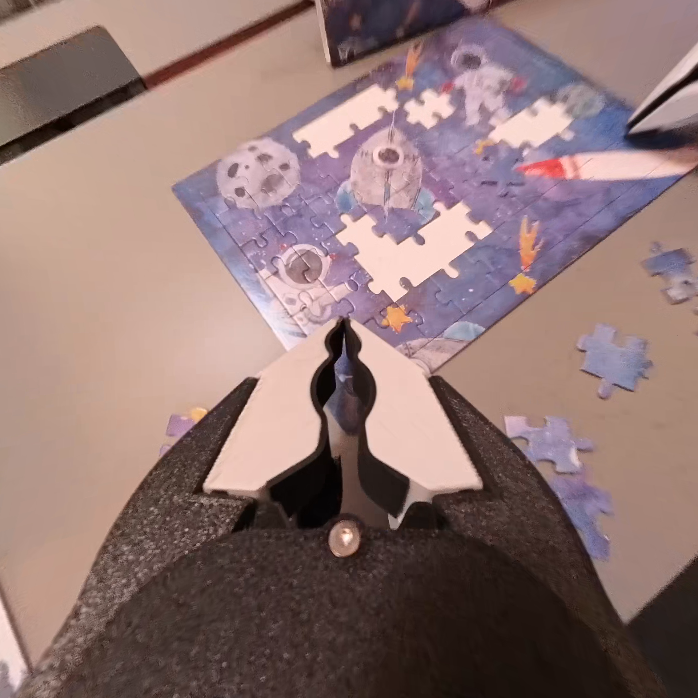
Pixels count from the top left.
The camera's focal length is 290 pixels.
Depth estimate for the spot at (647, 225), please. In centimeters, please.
The depth is 18.4 cm.
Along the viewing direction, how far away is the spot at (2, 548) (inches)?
I'd say 5.9 in.
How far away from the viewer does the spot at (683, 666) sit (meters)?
About 0.113 m.
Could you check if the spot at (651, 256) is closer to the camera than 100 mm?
Nope
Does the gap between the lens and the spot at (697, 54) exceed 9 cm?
Yep
